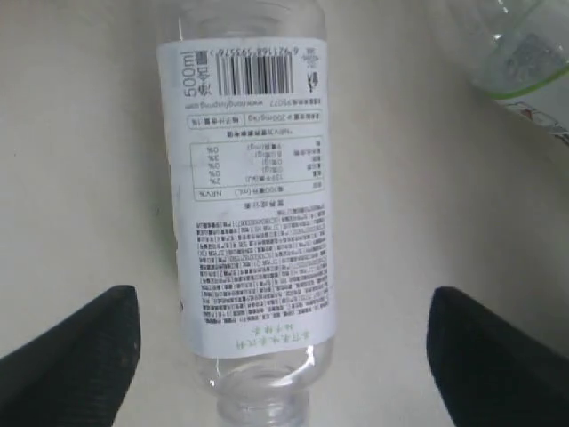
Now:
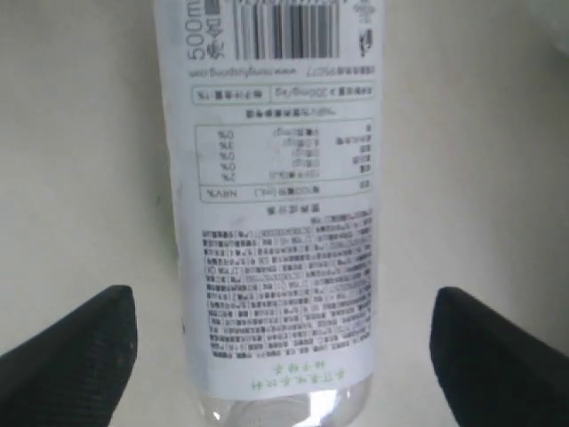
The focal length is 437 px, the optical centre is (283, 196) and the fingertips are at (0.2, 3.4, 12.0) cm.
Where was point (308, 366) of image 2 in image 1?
[280, 328]
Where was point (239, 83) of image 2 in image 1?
[222, 112]
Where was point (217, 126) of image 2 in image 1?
[206, 144]
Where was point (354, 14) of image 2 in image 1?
[303, 62]
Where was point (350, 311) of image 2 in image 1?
[311, 283]
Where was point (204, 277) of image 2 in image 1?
[197, 259]
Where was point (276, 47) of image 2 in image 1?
[248, 86]
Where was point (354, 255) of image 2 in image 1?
[311, 239]
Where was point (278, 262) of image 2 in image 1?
[254, 245]
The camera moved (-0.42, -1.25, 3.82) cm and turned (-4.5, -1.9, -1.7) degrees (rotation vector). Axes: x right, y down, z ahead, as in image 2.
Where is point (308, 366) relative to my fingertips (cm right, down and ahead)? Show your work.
Same point in image 1: (280, 328)
Lens distortion: small
With the camera's turn undone = (280, 328) rotated by (4.5, 1.9, 1.7) degrees = (291, 291)
Parallax in y = 291 - 366 = -75 px
Pixels from centre = 291 - 196 = 95 px
Depth = (focal length × move down - pixels from centre × move ahead) / parallax = (437 × (-1.25) - 95 × 3.82) / (-75) = (-546.25 - 362.9) / (-75) = -909.15 / (-75) = 12.1 cm
Right of the camera = (x - centre x) × depth / focal length = (308 - 283) × 12.1 / 437 = 0.7 cm
Down from the camera = (y - centre y) × depth / focal length = (366 - 196) × 12.1 / 437 = 4.7 cm
Offset = (right, down, depth) - fingertips = (0.7, 4.7, 12.1) - (0.2, 3.4, 12.0) = (0.5, 1.3, 0.1) cm
Between the fingers? maybe
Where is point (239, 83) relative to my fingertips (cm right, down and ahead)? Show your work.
Same point in image 1: (222, 112)
Lens distortion: small
With the camera's turn undone = (222, 112) rotated by (4.5, 1.9, 1.7) degrees = (239, 75)
Parallax in y = 75 - 83 = -8 px, too small to triangulate
Depth ≈ 10.5 cm
Right of the camera = (x - centre x) × depth / focal length = (239 - 283) × 10.5 / 437 = -1.1 cm
Down from the camera = (y - centre y) × depth / focal length = (83 - 196) × 10.5 / 437 = -2.7 cm
Offset = (right, down, depth) - fingertips = (-1.1, -2.7, 10.5) - (0.2, 3.4, 12.0) = (-1.3, -6.1, -1.5) cm
Between the fingers? no
